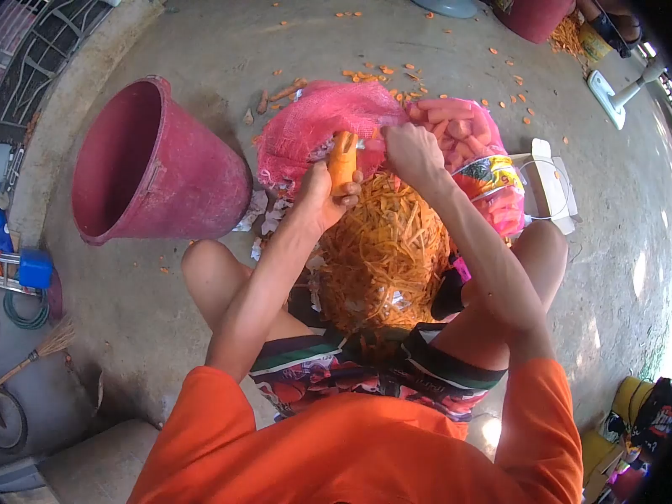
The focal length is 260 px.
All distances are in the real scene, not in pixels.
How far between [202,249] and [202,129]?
42.0cm

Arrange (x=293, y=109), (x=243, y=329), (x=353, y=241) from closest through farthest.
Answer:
(x=243, y=329) → (x=353, y=241) → (x=293, y=109)

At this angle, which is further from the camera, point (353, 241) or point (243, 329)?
point (353, 241)

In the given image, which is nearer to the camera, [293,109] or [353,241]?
[353,241]

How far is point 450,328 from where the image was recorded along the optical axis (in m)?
0.447

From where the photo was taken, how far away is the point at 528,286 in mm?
270

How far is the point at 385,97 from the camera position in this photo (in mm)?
742

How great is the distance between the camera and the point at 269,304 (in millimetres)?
336

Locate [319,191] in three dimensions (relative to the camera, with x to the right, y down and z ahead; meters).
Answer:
(-0.021, -0.080, 0.340)

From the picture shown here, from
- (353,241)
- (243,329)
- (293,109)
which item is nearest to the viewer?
(243,329)

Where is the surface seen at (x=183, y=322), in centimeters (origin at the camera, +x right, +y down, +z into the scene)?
(-65.1, 30.7, 94.7)

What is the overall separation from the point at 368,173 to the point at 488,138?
383 millimetres

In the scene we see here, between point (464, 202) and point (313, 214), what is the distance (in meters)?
0.213

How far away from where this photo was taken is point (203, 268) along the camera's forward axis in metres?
0.360

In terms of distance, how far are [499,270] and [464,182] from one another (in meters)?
0.424

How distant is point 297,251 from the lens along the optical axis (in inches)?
13.60

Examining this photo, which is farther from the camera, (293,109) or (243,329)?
(293,109)

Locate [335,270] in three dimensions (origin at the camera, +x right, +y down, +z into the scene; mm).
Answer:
(-1, 53, 722)

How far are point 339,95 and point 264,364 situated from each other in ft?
2.491

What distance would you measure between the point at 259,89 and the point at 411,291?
0.963 meters

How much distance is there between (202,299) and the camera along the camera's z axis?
14.24 inches

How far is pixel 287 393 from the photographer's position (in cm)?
39.4

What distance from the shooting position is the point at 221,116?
959mm
